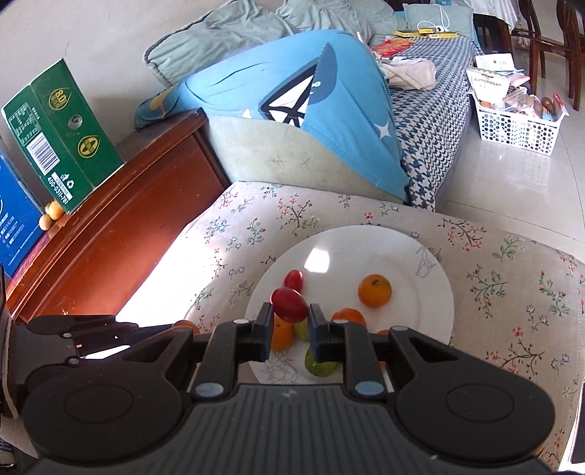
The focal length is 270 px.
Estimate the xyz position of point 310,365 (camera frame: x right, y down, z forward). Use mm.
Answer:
(17, 94, 201)

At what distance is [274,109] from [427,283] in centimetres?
26.0

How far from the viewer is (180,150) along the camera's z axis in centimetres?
39.8

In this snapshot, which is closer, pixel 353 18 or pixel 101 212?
pixel 101 212

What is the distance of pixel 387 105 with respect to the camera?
0.256 m

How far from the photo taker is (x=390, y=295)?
22.2 centimetres

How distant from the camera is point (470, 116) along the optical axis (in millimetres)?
799

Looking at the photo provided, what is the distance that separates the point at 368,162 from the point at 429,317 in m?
0.180

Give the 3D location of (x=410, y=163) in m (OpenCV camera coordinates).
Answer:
(0.169, -0.116, 0.340)

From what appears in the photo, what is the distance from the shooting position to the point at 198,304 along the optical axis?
324 mm

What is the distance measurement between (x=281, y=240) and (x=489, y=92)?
0.948m

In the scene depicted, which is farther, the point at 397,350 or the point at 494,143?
the point at 494,143

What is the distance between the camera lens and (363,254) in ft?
0.893

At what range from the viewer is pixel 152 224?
15.56 inches

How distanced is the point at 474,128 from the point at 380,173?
0.976 m

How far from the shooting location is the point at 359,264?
26.9 cm

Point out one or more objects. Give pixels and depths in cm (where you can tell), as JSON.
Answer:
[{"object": "plate", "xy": [413, 263], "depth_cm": 23.8}, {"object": "white basket", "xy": [512, 124]}, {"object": "red cherry tomato", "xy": [290, 304], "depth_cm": 12.7}, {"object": "green box", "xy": [62, 139]}]

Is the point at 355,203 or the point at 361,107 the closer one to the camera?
the point at 361,107
